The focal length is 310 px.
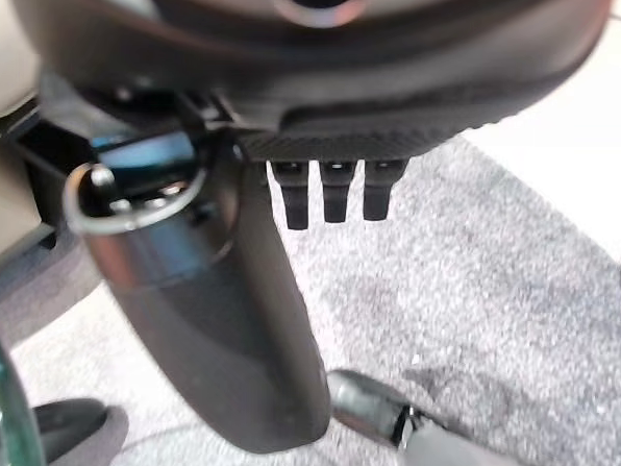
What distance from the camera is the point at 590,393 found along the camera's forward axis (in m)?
0.351

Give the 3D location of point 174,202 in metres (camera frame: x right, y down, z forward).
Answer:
(-0.023, -0.005, 0.054)

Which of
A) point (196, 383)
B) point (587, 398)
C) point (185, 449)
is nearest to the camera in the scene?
point (196, 383)

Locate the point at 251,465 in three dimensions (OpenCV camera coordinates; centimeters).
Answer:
(-7.5, 29.3, 38.4)

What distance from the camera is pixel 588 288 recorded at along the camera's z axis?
1.296 ft

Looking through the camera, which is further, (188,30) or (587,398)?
(587,398)

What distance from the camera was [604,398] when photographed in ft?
1.134

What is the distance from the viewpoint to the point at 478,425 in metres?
0.361

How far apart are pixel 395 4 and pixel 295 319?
0.210ft

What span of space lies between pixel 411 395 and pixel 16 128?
65.6 centimetres

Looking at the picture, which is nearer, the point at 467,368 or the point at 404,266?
the point at 467,368

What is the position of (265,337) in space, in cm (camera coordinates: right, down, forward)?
(-1.0, 2.3, 6.9)

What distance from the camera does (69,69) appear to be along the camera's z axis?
0.048 metres

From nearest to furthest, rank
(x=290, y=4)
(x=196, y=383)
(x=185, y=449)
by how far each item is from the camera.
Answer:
(x=290, y=4)
(x=196, y=383)
(x=185, y=449)

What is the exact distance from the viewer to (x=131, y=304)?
0.200 feet

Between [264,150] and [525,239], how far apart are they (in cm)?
47.5

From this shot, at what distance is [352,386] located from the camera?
372 millimetres

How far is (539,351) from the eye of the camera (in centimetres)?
37.9

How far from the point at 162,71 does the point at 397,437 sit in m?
0.383

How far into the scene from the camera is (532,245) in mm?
431

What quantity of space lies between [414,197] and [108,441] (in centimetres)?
57.5

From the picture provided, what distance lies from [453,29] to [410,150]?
0.097ft

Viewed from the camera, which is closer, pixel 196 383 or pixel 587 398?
pixel 196 383
